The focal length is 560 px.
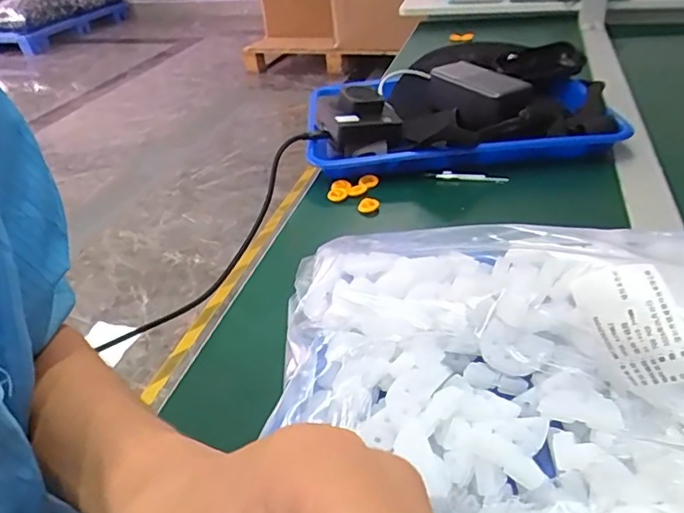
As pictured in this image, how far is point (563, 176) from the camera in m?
0.544

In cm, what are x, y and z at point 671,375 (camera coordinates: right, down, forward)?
(14.5, 5.3, 24.7)

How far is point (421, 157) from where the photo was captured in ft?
1.824

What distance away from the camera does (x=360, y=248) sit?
0.406 metres

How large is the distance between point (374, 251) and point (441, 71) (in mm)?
361

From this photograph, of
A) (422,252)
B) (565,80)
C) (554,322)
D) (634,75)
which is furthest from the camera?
(634,75)

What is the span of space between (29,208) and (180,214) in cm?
170.5

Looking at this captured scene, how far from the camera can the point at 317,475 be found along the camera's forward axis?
0.116 metres

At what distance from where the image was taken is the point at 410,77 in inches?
28.48

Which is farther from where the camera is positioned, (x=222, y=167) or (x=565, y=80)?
(x=222, y=167)

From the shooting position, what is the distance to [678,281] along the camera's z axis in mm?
289

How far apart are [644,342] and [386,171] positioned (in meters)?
0.349

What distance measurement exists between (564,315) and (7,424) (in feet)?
0.931

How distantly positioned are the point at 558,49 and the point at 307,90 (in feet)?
7.547

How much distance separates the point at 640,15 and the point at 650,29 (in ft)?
0.120

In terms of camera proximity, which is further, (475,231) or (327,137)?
(327,137)

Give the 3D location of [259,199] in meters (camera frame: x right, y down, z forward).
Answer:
(-0.289, -0.200, 1.972)

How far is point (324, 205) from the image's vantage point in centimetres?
54.7

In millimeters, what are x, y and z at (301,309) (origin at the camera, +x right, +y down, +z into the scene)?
(-26, 34, 363)

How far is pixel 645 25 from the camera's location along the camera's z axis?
0.919 meters

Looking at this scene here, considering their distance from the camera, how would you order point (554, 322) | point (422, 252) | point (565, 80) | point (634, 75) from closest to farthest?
point (554, 322) → point (422, 252) → point (565, 80) → point (634, 75)

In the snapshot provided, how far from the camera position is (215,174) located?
7.460 ft

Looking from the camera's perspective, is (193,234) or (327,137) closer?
(327,137)
